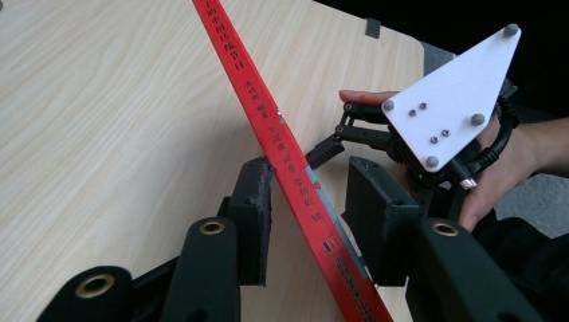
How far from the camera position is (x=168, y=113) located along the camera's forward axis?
289 millimetres

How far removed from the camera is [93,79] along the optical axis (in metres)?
0.29

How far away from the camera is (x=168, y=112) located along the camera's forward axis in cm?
29.0

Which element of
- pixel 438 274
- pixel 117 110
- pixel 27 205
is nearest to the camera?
pixel 438 274

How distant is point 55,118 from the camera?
26.3 centimetres

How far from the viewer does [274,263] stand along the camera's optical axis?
234mm

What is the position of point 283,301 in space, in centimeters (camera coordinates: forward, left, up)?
(22.1, 0.1, -10.7)

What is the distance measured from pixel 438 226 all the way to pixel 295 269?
183 millimetres

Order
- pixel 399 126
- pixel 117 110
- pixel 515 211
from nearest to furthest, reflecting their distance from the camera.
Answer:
pixel 399 126 → pixel 117 110 → pixel 515 211

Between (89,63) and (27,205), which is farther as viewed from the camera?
(89,63)

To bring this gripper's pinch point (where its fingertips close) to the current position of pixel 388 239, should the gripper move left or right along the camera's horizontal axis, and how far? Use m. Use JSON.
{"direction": "right", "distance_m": 0.018}

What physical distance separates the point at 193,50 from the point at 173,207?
0.648ft

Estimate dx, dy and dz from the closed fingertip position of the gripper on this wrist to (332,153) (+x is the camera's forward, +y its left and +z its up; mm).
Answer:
(158, -35, 14)

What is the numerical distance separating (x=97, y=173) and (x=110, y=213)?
0.132ft

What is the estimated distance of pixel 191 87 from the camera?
1.022 feet

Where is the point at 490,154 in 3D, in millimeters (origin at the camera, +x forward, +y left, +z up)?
(204, -145, 4)

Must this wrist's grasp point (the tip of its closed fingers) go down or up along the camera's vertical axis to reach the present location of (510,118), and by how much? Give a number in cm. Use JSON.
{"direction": "up", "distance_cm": 3.9}

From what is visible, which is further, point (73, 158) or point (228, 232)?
point (73, 158)

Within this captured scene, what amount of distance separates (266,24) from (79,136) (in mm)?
265

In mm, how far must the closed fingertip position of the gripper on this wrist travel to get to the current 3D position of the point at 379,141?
150

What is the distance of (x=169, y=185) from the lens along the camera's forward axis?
0.823 feet

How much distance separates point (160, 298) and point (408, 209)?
0.06 meters

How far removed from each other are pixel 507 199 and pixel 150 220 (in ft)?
4.65

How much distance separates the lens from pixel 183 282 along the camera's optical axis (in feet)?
0.17

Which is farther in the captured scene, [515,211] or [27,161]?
[515,211]

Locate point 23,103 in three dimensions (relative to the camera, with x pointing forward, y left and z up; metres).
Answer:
(0.265, 0.239, 0.052)

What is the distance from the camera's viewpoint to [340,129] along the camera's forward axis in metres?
0.27
